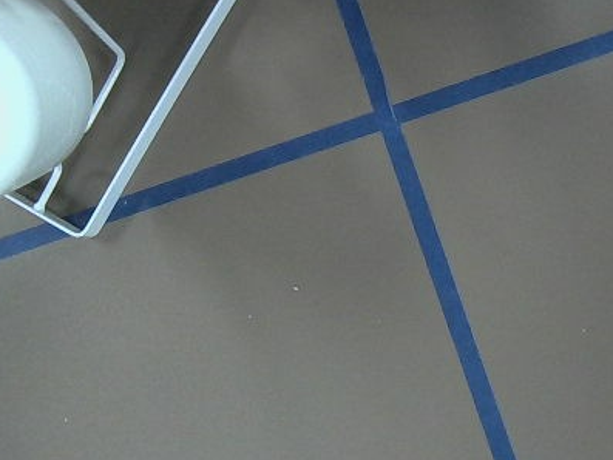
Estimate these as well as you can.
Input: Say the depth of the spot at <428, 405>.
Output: ~13.1 in
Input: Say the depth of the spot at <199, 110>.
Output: ~13.7 in
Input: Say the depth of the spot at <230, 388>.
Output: ~13.6 in
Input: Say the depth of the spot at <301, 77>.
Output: ~13.5 in
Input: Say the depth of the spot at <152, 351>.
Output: ~13.8 in
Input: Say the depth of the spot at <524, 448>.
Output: ~12.9 in
